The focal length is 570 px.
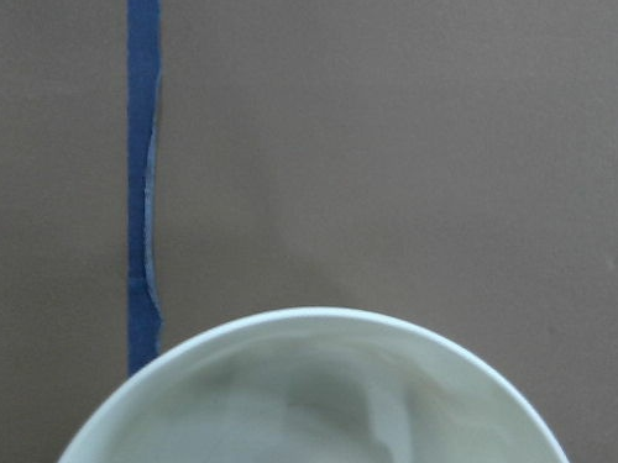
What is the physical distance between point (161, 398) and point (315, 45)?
0.11 meters

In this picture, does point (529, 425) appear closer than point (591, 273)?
Yes

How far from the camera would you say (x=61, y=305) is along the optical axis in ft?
0.54

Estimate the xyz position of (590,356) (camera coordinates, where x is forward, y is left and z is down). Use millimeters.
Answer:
(181, -86, 38)

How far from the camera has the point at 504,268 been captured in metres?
0.18

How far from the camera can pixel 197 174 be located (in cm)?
17.0

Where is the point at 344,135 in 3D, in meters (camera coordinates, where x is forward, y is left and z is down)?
(0.175, -0.011, -0.030)

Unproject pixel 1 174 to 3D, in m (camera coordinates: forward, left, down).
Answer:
(0.164, 0.089, -0.017)

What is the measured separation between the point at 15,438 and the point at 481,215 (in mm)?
151

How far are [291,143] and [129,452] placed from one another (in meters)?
0.10

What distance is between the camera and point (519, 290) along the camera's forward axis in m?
0.18

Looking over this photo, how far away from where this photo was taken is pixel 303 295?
0.563 feet

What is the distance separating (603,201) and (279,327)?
0.360 ft

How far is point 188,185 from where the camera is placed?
16.9 centimetres

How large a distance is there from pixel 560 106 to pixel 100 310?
0.15 meters

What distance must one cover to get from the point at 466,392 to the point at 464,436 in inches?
0.51

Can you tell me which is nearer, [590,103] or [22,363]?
[22,363]

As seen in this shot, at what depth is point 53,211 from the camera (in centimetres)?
16.5

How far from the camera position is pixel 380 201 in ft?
0.58

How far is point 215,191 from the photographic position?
17.0 cm
